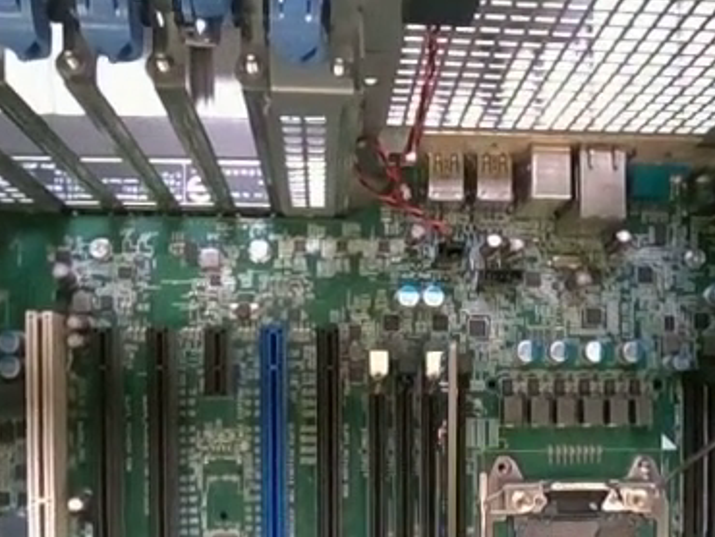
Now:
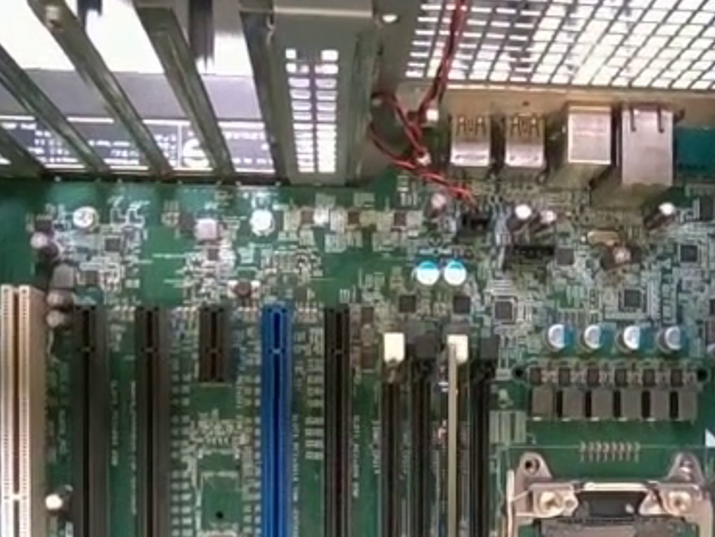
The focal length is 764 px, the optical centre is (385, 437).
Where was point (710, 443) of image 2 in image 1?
[665, 446]
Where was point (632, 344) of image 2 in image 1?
[594, 357]
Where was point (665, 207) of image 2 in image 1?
[622, 235]
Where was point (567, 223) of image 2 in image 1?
[534, 248]
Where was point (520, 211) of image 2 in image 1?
[492, 240]
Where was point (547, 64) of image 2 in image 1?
[511, 115]
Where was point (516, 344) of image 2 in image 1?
[489, 358]
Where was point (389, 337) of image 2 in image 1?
[374, 353]
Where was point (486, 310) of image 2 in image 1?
[461, 327]
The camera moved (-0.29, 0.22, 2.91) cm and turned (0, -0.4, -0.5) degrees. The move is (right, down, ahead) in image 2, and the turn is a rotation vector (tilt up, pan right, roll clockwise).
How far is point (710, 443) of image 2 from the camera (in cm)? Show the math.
Same point in image 1: (665, 446)
Lens distortion: small
Corrected for the turn = (665, 446) rotated by (0, 0.4, 0.5) degrees = (671, 448)
Parallax in x = 671 - 710 = -39 px
Pixels from centre = 671 - 385 = 286 px
Depth = (focal length · move right - pixels from centre · move ahead) / parallax = (764 · (-0.29) - 286 · 2.91) / (-39) = (-221.56 - 832.26) / (-39) = -1053.82 / (-39) = 27.0 cm
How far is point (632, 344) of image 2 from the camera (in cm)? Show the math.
Same point in image 1: (594, 357)
Lens distortion: small
Corrected for the turn = (594, 357) rotated by (0, 0.4, 0.5) degrees = (600, 359)
Parallax in x = 600 - 632 = -32 px
Pixels from centre = 600 - 385 = 215 px
Depth = (focal length · move right - pixels from centre · move ahead) / parallax = (764 · (-0.29) - 215 · 2.91) / (-32) = (-221.56 - 625.65) / (-32) = -847.21 / (-32) = 26.5 cm
